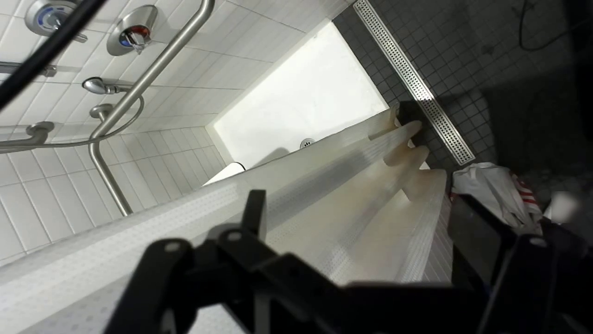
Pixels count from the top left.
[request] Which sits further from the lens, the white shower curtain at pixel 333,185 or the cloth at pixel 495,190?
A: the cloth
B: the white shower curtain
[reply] A
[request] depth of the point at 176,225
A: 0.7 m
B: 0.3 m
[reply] B
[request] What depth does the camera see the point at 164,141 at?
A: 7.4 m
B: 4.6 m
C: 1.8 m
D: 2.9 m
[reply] C
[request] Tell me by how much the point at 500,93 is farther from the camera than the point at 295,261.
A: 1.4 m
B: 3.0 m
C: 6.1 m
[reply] A
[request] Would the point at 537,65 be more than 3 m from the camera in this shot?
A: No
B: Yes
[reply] A
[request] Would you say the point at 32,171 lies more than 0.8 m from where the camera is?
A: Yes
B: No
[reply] A
